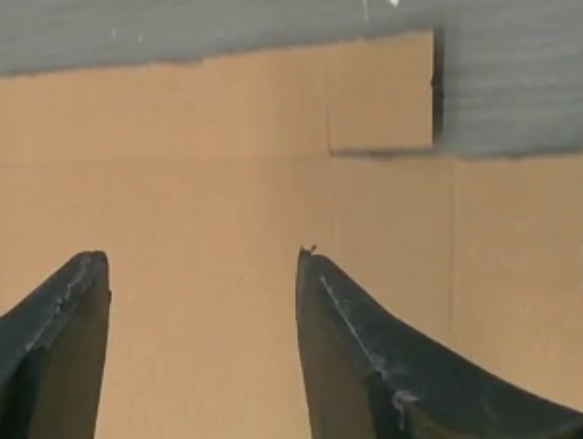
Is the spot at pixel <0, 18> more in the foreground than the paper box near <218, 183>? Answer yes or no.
no
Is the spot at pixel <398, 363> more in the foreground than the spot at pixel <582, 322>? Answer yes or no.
yes
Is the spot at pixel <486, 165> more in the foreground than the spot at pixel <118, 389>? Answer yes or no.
yes
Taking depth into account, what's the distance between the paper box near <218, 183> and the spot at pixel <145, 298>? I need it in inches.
Going straight from the paper box near <218, 183> to the spot at pixel <145, 298> covers 3.2 inches.
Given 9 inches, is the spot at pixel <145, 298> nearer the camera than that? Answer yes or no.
no
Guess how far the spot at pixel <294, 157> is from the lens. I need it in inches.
The spot at pixel <294, 157> lies at roughly 16.2 inches from the camera.
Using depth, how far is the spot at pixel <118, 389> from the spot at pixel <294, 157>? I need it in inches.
As the crow flies, the spot at pixel <118, 389> to the spot at pixel <294, 157> is 6.9 inches.
